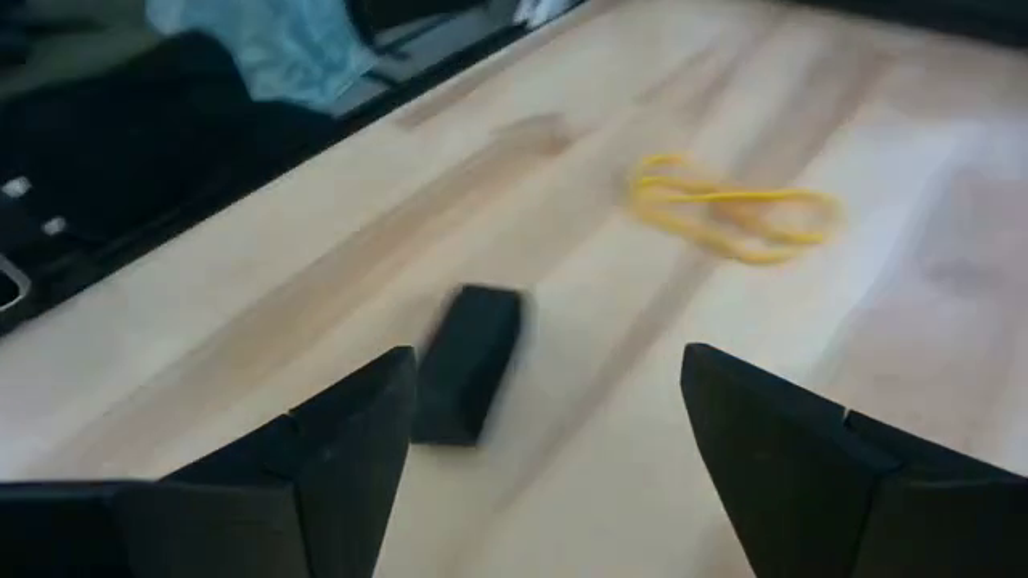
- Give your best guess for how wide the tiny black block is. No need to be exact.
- 2 cm
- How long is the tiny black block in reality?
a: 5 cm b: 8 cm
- a
